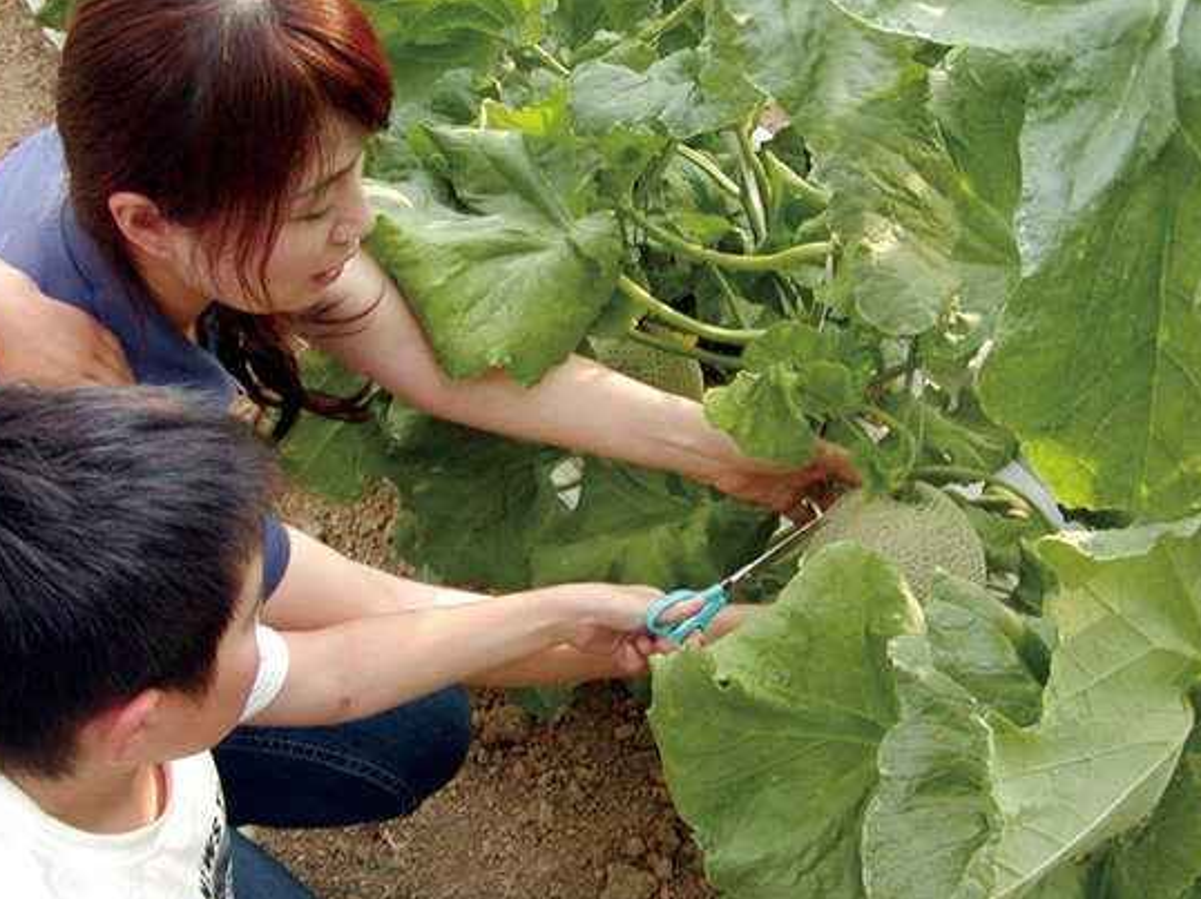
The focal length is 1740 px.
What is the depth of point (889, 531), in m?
1.58
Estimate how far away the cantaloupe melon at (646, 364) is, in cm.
204.5
